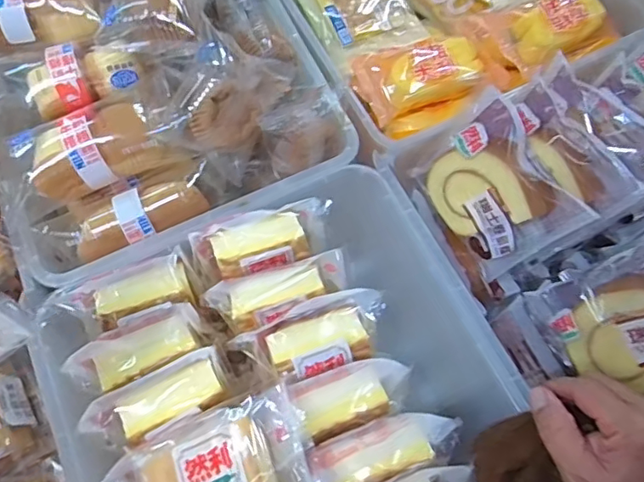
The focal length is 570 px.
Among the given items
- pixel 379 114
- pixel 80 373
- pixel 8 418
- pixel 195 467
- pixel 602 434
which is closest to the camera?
pixel 602 434

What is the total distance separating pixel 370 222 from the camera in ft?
1.610

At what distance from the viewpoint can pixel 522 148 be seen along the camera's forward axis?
1.349 ft

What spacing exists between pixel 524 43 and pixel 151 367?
0.416m

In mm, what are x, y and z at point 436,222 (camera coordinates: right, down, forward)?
(96, -15, 476)

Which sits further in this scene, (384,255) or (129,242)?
(384,255)

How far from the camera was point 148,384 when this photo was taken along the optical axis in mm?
397

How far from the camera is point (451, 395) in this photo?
493mm

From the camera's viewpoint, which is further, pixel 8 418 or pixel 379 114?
pixel 379 114

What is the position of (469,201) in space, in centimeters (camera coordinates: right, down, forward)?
(11.5, -3.1, 44.1)

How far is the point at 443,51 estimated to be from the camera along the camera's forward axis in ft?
1.685

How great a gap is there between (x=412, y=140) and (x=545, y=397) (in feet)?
0.780

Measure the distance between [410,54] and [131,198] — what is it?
27.2 cm

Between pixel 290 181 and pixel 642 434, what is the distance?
0.296 meters

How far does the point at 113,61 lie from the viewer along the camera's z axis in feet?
1.533

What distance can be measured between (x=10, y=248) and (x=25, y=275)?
26 millimetres

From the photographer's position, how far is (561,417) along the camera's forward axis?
32.3 centimetres

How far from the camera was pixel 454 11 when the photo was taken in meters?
0.582

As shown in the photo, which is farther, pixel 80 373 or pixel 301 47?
pixel 301 47

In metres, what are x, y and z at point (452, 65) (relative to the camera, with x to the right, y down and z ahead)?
(0.116, -0.157, 0.505)

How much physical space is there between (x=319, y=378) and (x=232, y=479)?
0.092m

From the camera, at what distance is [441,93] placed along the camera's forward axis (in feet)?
1.645

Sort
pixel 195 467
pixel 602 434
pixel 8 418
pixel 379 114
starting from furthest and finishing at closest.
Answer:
pixel 379 114 > pixel 8 418 > pixel 195 467 > pixel 602 434
